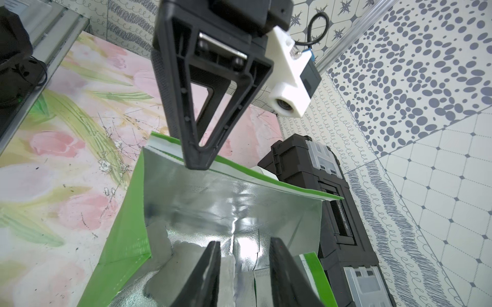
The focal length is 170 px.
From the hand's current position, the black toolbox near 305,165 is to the right.
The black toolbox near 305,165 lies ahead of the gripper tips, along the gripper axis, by 29.4 centimeters.
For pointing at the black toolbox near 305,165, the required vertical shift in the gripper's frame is down.
